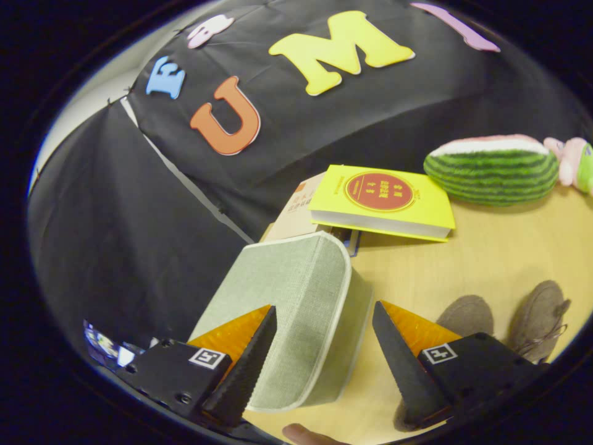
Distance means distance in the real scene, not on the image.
* **Distance (pixel (227, 332), pixel (325, 279)):** 14.3 centimeters
* **camera-to-pixel (212, 251) distance:** 100.5 centimeters
* **pixel (227, 332) camera distance:** 9.6 centimeters
* **extra depth of pixel (283, 165) over pixel (408, 190):** 34.8 centimeters
